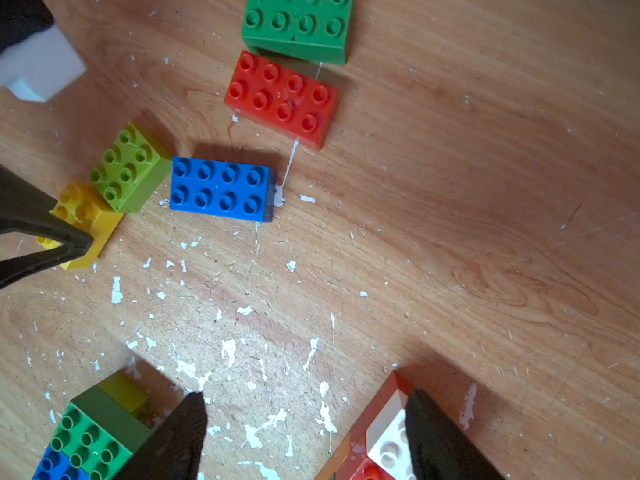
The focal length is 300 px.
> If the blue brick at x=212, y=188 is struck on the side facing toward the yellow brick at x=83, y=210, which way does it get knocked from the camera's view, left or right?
Right
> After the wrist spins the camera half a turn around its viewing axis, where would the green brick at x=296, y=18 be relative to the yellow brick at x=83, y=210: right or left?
Left
